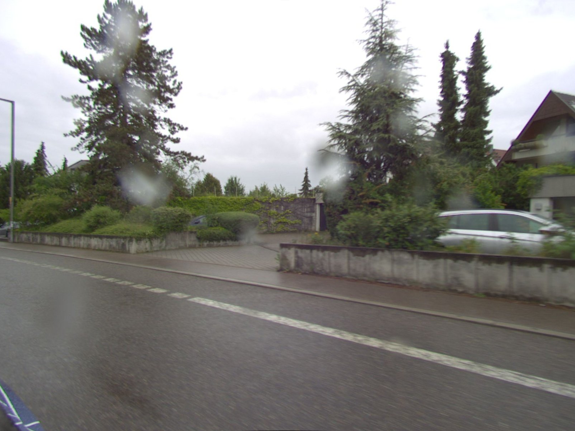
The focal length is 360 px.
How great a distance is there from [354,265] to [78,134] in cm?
2000

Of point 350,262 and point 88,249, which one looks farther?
point 88,249

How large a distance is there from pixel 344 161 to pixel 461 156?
12485 millimetres

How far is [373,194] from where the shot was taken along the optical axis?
14013 millimetres

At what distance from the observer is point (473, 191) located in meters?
14.9

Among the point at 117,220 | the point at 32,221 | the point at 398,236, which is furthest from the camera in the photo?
the point at 32,221

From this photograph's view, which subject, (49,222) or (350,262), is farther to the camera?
(49,222)

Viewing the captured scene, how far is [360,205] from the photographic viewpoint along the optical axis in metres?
14.3

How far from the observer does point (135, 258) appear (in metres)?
12.9

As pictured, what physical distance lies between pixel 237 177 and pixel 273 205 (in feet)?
111

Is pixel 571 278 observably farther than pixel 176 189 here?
No

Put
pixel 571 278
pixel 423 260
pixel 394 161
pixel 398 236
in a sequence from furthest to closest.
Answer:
1. pixel 394 161
2. pixel 398 236
3. pixel 423 260
4. pixel 571 278

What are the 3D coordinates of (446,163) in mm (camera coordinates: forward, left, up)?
(16277, -7212, 2293)

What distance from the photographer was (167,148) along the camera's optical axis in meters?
21.6

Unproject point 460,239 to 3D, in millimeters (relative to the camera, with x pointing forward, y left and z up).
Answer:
(7572, -3651, -496)

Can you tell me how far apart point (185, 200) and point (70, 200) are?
262 inches

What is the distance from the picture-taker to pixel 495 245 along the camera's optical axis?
7.01 metres

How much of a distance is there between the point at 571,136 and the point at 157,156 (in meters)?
27.9

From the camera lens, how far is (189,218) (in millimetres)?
15493

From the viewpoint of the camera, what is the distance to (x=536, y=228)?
657cm

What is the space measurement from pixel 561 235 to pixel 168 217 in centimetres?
1278

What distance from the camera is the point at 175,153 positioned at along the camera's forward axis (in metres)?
21.1

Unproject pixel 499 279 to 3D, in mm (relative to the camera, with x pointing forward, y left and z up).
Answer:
(5789, -3414, -997)
